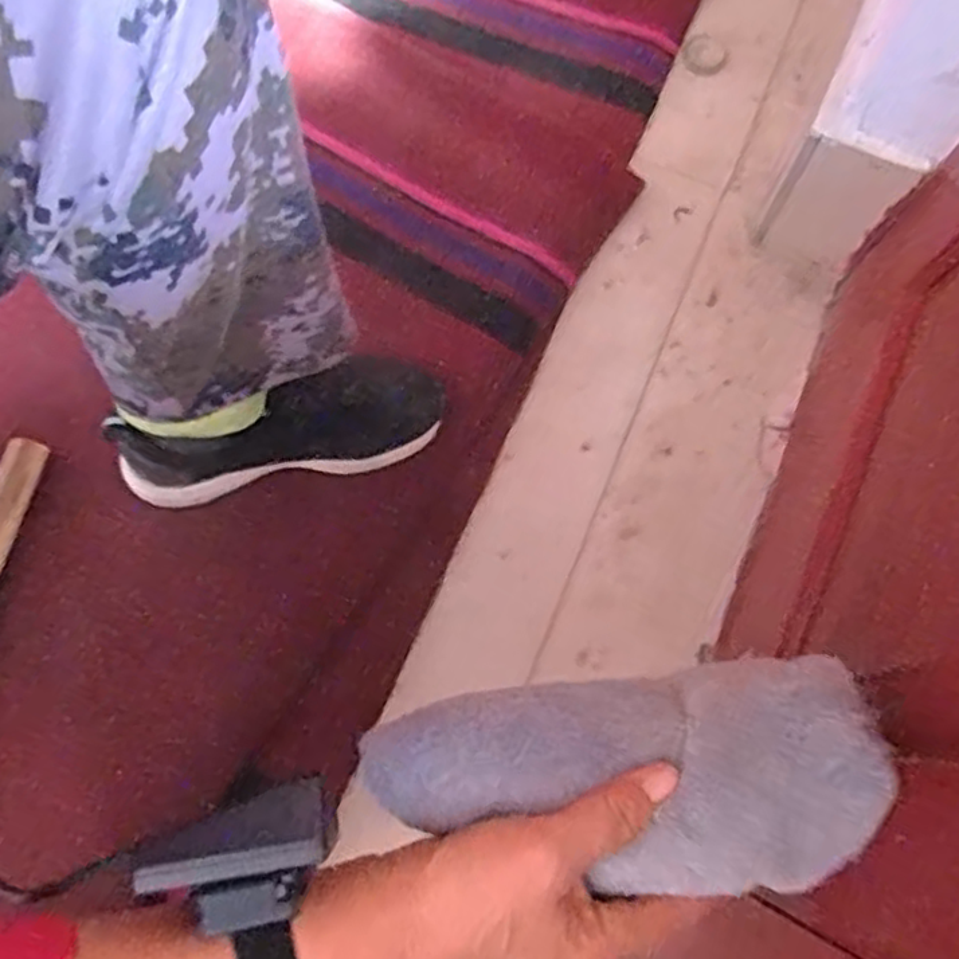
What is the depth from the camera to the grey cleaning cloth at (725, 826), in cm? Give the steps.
Edge pixels: (364, 785), (895, 758)
Real span across the view ≈ 21.9 cm
Span in the image = √((895 − 364)² + (785 − 758)²) = 532 px
Focal length ≈ 820 px
Depth = focal length × real span ÷ span in the image = 820 × 21.9 ÷ 532 = 33.8 cm
